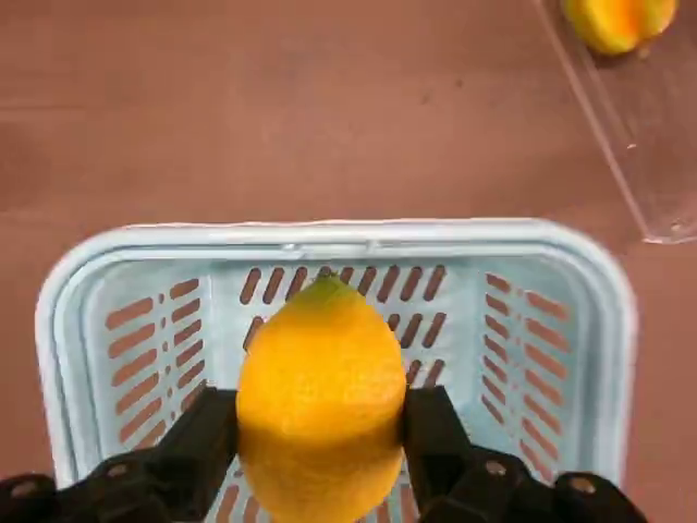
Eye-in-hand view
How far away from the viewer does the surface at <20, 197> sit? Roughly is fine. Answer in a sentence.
I'd say 15 inches.
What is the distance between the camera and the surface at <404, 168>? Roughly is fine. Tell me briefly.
Depth: 15 inches.
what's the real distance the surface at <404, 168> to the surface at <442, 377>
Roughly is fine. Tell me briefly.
Looks like 8 inches.
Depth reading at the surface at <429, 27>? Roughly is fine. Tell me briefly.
14 inches from the camera.
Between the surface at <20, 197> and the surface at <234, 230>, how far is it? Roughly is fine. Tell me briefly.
Around 12 inches.
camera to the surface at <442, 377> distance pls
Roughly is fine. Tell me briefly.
Estimated at 16 inches.
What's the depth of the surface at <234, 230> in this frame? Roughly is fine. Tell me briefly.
Looks like 9 inches.
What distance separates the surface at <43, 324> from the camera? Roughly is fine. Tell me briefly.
Depth: 9 inches.
